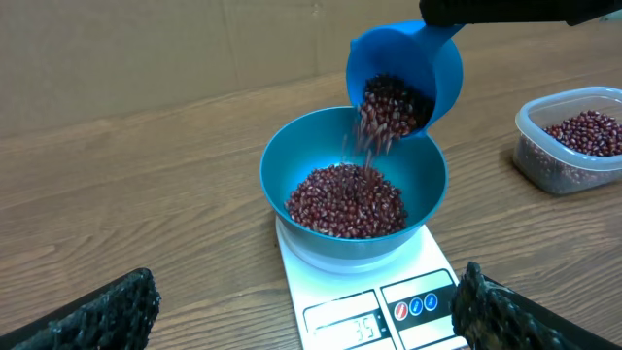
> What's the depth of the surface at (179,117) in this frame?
It's 53.2 centimeters away.
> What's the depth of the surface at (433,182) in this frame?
It's 29.0 centimeters away.
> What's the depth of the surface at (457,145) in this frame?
It's 45.0 centimeters away.
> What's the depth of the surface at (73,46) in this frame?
It's 46.3 centimeters away.
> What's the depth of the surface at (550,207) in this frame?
It's 36.7 centimeters away.
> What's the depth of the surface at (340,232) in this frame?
It's 29.4 centimeters away.
